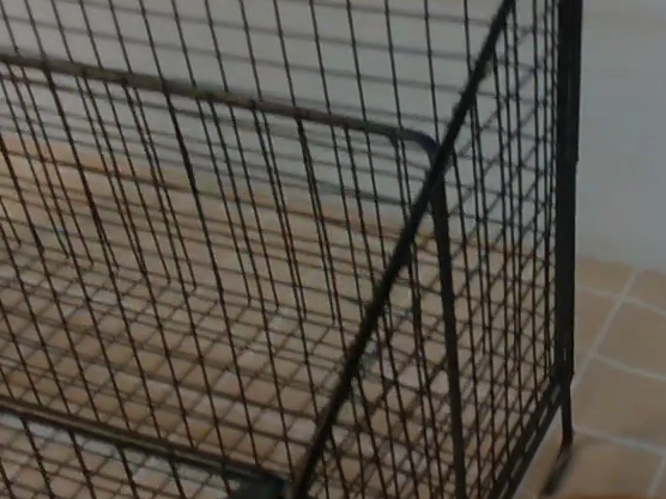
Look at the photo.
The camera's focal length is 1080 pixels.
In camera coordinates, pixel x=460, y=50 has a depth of 506 mm.
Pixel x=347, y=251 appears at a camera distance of 598 mm.
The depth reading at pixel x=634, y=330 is 499 mm.
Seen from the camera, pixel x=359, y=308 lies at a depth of 561 mm.
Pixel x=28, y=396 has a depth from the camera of 550 mm.
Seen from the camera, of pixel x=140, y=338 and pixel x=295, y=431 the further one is pixel x=140, y=338.
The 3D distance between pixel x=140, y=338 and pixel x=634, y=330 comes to 247 mm.
